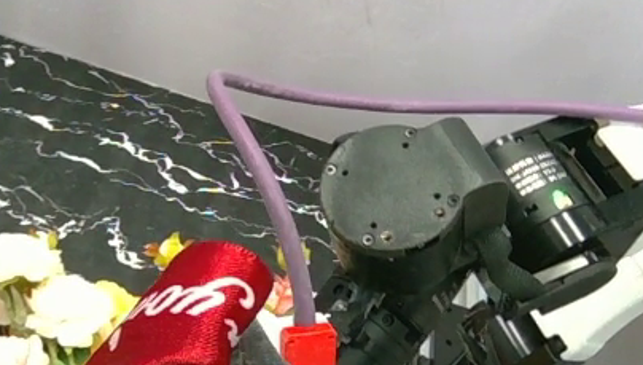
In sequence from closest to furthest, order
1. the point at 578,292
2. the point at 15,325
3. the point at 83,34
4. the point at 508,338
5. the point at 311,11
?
the point at 578,292, the point at 15,325, the point at 508,338, the point at 311,11, the point at 83,34

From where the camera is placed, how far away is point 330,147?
0.832 meters

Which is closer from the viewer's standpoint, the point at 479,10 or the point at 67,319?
the point at 67,319

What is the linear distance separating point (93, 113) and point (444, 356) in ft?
1.460

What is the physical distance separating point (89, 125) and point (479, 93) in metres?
0.421

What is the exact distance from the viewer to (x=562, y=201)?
336mm

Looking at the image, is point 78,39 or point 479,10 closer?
point 479,10

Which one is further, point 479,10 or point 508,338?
point 479,10

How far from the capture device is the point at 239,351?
10.6cm

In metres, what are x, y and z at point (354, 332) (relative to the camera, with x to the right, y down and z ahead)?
(0.014, 0.070, 0.322)

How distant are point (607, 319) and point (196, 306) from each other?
477 mm

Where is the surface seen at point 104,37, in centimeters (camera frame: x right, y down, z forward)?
(-24.7, -16.4, 76.6)

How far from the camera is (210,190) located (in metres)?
0.724

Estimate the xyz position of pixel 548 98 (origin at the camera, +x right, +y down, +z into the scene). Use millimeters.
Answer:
(235, -87, 767)

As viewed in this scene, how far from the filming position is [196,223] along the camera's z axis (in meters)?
0.688

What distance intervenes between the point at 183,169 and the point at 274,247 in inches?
5.17

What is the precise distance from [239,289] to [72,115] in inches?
26.67

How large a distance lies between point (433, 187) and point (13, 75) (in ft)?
2.022

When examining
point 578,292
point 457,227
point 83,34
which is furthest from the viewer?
point 83,34

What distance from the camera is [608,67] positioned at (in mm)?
733

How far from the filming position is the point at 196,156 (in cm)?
74.9

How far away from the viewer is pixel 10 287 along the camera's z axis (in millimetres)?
483

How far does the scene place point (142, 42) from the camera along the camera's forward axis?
76.5 cm
